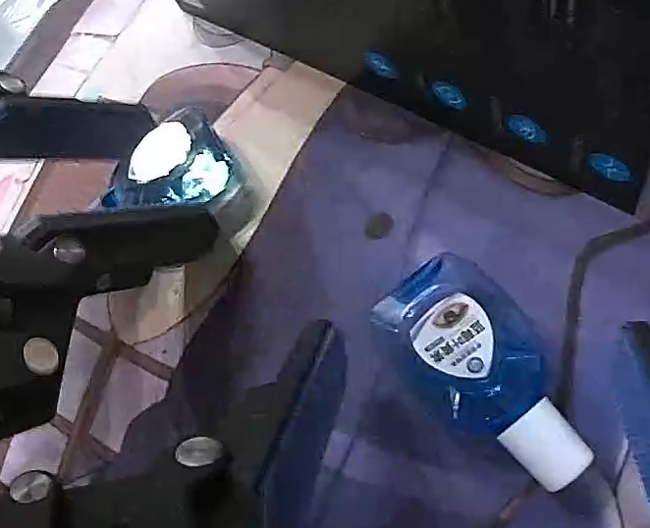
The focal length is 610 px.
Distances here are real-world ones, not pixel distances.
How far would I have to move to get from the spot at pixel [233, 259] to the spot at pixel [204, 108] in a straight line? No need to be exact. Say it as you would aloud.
two inches
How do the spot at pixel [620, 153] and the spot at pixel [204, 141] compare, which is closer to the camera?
the spot at pixel [620, 153]
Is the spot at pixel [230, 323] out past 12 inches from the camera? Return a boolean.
false
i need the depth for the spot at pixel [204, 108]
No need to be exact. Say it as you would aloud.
seven inches
